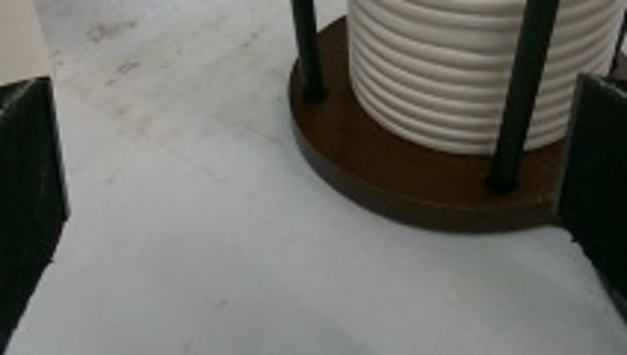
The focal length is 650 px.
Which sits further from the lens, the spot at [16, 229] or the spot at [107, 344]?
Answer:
the spot at [107, 344]
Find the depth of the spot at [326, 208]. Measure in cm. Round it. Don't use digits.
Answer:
nineteen centimetres
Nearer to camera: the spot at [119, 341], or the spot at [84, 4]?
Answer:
the spot at [119, 341]
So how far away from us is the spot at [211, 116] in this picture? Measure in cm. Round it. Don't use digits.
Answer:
twenty-two centimetres
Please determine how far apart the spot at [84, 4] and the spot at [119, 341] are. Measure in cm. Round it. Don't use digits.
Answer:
eighteen centimetres
